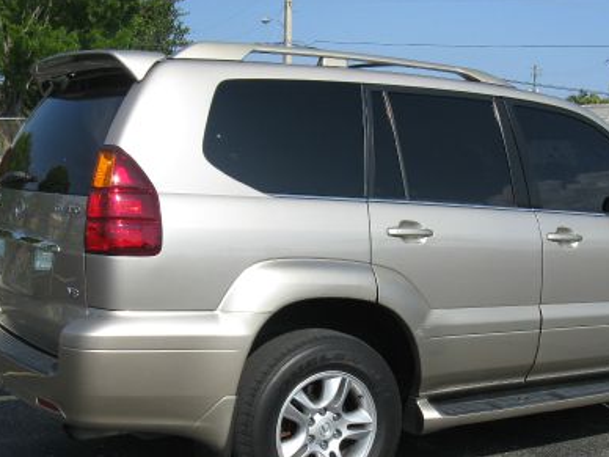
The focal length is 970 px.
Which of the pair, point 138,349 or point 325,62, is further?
point 325,62

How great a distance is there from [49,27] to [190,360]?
30.5 metres

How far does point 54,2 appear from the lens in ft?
111

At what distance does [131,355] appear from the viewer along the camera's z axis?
147 inches

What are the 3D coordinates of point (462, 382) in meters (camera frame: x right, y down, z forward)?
(0.74, 0.73, 4.54)

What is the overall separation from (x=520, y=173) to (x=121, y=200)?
2.08 meters

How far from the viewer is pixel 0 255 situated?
4.68 meters

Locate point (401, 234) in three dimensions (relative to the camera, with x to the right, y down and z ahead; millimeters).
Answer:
(427, 28, 4287)

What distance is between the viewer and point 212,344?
3.83 metres

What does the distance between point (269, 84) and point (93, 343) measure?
1.36 metres

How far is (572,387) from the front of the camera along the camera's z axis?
495 cm

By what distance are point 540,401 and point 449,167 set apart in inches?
48.5

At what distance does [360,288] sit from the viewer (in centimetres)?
413

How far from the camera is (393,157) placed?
4471 millimetres

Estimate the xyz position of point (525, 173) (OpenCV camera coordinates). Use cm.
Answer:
(111, -28, 486)

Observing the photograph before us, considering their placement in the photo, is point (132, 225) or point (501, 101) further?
point (501, 101)

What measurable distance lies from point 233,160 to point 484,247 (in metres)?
1.28

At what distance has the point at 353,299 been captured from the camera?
13.6 ft

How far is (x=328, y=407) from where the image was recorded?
164 inches

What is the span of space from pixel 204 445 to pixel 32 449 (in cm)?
153
